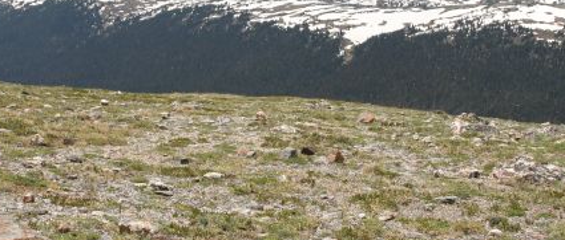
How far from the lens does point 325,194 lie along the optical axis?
26536mm

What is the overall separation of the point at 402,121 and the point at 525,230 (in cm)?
2467

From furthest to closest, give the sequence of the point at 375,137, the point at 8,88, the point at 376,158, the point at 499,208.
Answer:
the point at 8,88, the point at 375,137, the point at 376,158, the point at 499,208

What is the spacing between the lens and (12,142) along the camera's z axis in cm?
3091

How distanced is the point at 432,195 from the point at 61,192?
14180mm

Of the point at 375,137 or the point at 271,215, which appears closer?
the point at 271,215

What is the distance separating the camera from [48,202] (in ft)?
72.5

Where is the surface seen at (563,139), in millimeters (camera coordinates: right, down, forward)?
(16008, 1206, 40514)

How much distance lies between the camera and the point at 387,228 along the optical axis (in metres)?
22.5

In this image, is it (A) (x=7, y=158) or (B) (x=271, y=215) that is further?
(A) (x=7, y=158)

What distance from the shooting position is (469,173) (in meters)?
31.1

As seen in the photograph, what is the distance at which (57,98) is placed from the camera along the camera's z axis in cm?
5011

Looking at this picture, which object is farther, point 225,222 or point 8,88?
point 8,88

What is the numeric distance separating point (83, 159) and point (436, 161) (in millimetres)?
17123

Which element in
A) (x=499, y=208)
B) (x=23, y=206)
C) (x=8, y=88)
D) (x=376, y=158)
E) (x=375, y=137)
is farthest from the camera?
(x=8, y=88)

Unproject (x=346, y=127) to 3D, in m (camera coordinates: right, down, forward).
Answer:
(4.02, 0.54, 43.92)

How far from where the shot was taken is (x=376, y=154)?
115ft

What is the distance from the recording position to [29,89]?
55.5m

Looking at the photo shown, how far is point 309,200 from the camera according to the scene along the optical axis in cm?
2544

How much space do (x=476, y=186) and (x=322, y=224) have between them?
915 cm

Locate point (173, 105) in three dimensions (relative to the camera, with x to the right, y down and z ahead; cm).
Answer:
(-846, -112, 5160)

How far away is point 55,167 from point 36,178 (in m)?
2.08

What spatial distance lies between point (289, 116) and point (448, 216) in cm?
2462
